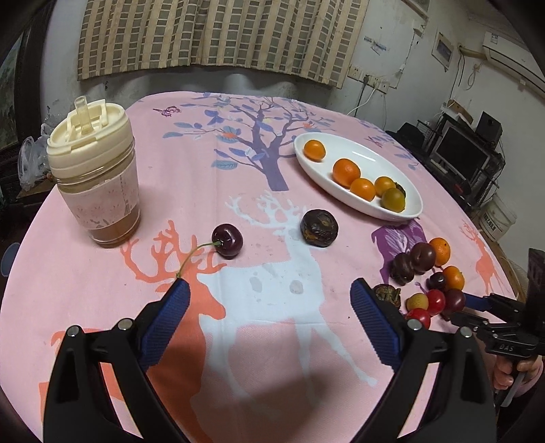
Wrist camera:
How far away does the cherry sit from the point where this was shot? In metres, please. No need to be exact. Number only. 0.18
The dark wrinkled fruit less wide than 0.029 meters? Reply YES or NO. NO
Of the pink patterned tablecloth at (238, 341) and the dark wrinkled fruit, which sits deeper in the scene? dark wrinkled fruit
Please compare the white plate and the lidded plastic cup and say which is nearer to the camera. lidded plastic cup
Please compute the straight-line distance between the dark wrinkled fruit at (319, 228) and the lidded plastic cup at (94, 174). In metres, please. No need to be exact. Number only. 0.21
